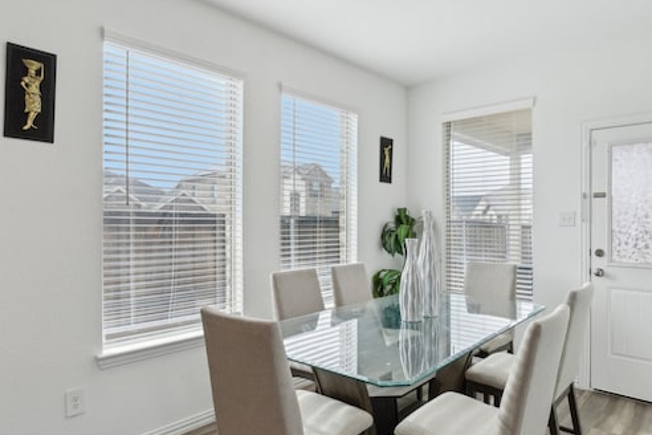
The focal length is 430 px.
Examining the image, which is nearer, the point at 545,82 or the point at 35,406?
the point at 35,406

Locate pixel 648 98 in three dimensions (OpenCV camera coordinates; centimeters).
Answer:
(231, -85, 293)

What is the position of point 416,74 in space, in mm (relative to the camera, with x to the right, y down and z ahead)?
(872, -1353, 4067)

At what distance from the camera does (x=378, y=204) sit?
4.11m

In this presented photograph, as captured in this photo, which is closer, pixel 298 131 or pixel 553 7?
pixel 553 7

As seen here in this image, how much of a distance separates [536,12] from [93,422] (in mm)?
3584

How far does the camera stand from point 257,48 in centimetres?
312

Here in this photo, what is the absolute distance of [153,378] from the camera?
2.57 meters

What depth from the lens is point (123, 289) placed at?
2.50 meters

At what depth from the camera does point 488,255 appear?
386 centimetres

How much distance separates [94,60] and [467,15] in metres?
2.28

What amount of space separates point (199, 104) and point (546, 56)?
2.75 m

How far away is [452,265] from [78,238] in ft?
10.2

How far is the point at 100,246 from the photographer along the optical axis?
2376 mm

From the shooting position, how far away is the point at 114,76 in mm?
2473

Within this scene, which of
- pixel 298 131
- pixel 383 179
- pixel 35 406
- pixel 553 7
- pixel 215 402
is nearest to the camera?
pixel 215 402

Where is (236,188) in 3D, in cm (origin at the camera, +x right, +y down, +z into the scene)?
(-60, -19, 301)

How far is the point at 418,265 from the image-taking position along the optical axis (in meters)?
2.46

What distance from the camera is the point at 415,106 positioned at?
4373mm

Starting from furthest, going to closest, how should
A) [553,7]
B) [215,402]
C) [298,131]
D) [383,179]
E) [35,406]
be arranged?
[383,179], [298,131], [553,7], [35,406], [215,402]

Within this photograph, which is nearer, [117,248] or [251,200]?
[117,248]

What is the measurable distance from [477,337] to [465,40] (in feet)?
7.66

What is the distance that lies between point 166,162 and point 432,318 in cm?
182
